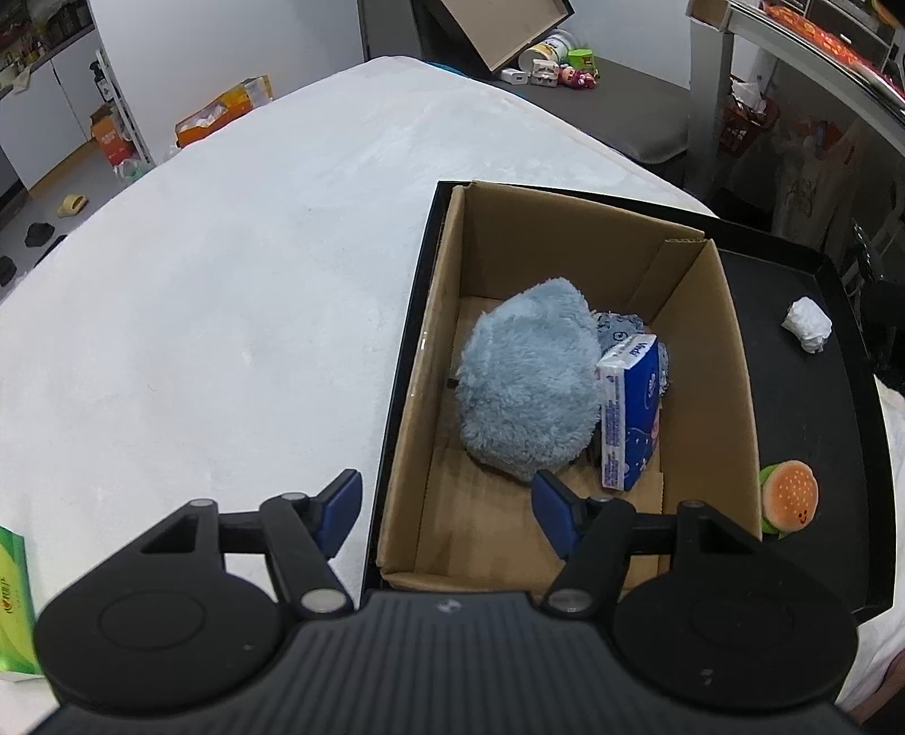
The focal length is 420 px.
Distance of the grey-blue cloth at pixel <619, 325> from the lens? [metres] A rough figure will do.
Somewhere near 0.26 metres.
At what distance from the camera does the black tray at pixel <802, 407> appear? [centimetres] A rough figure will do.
Its depth is about 25 centimetres.
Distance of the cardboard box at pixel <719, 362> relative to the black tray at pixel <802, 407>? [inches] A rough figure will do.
Close to 7 inches.
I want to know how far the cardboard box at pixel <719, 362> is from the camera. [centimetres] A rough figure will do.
I'd say 18 centimetres.
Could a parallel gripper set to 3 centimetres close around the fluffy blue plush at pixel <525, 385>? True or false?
false
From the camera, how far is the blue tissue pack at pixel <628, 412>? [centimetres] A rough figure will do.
Looks like 19 centimetres.
